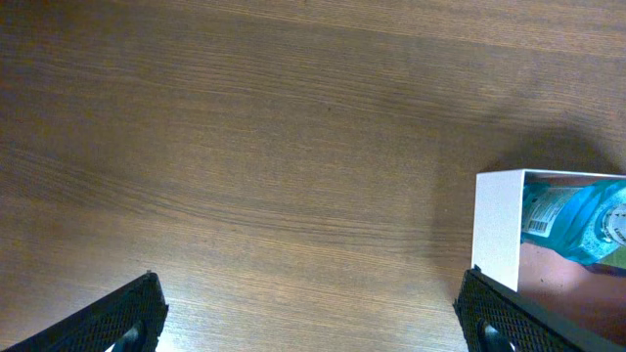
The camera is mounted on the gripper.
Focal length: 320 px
Projected onto the approach axis, the distance from the fingertips to the mouthwash bottle at (572, 215) comes to sixteen centimetres.
Relative to the end effector, the mouthwash bottle at (572, 215) falls on the right.
